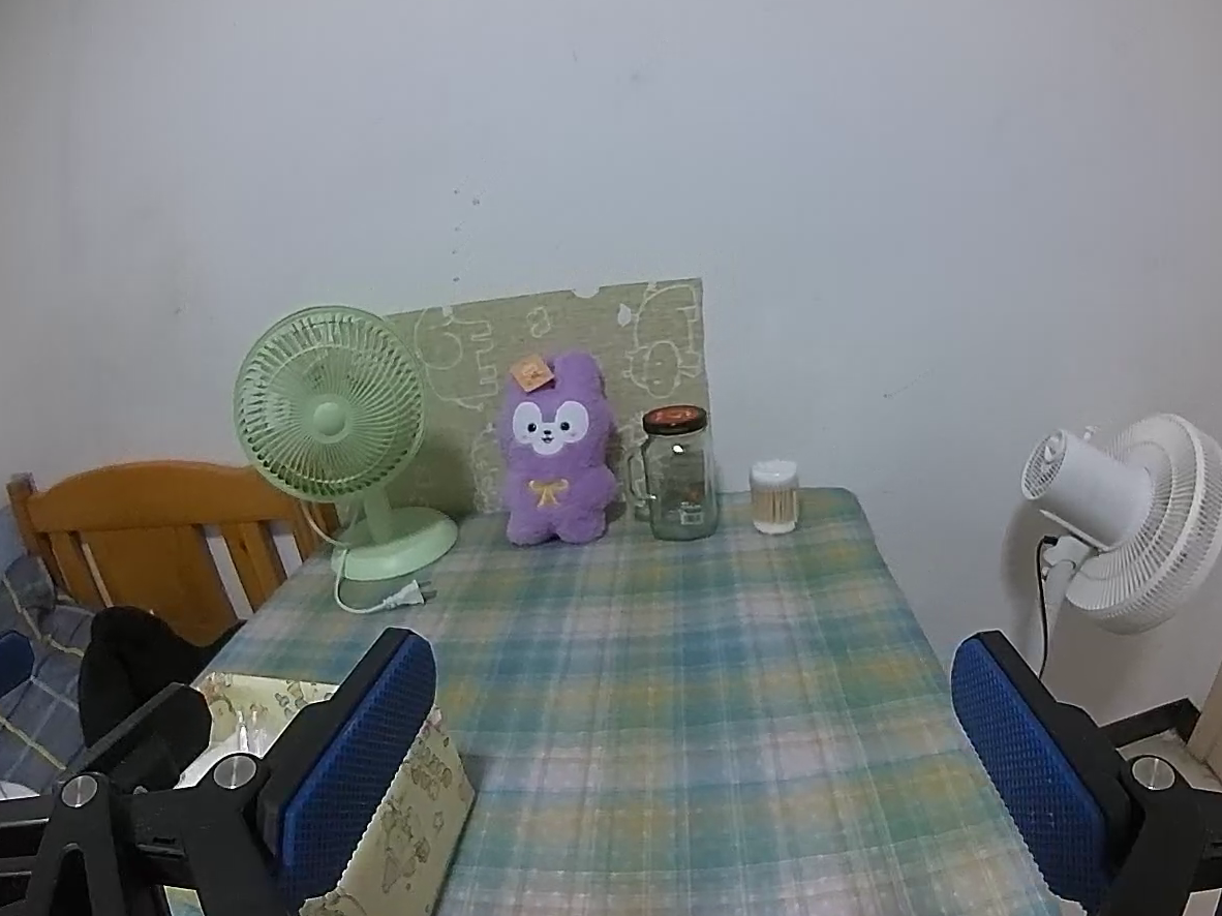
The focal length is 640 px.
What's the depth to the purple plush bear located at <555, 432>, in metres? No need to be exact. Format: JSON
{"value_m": 0.72}
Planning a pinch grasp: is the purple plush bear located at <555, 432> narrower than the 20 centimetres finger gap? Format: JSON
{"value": true}
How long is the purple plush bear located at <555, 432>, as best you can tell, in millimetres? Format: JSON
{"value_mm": 217}
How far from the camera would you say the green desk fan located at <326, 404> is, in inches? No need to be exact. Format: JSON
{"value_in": 22}
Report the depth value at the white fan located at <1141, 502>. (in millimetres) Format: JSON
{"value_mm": 631}
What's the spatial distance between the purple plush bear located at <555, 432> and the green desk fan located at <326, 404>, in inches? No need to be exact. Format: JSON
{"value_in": 10}
